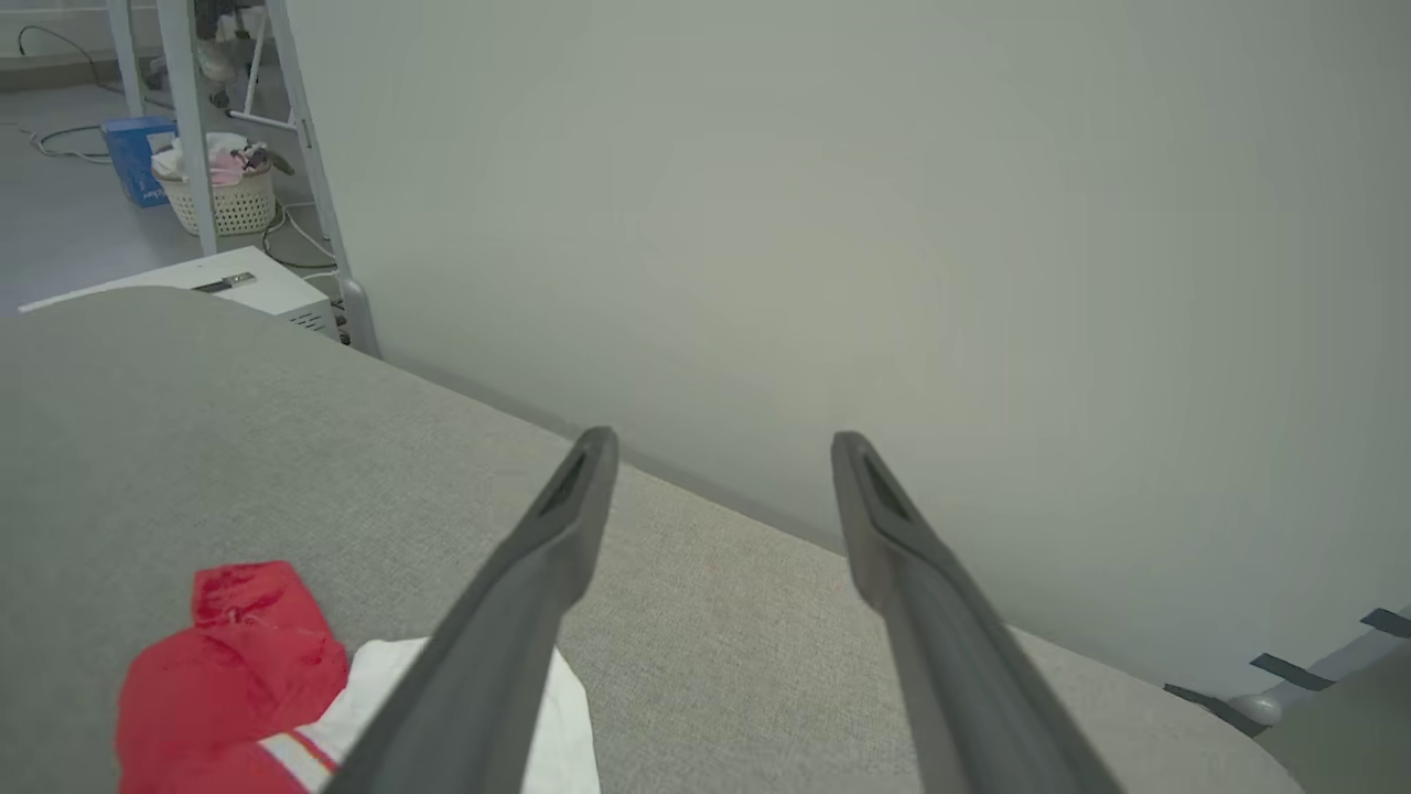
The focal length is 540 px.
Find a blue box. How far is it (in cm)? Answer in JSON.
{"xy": [135, 136], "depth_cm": 127.4}
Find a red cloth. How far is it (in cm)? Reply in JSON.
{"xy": [243, 676], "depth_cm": 24.4}
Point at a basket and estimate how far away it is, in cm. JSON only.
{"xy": [243, 200], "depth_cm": 124.2}
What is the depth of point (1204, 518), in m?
0.427
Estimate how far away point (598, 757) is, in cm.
25.6
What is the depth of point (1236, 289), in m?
0.342
